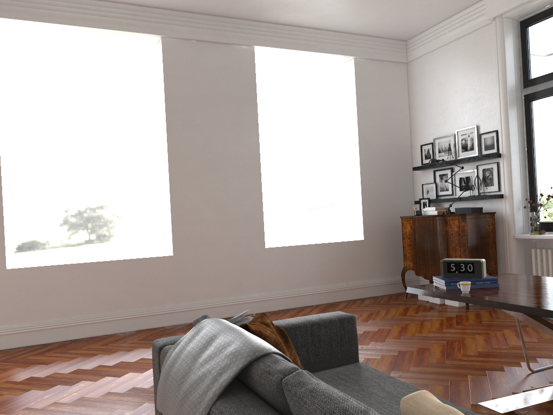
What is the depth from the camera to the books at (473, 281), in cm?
324.0
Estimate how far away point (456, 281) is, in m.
3.23
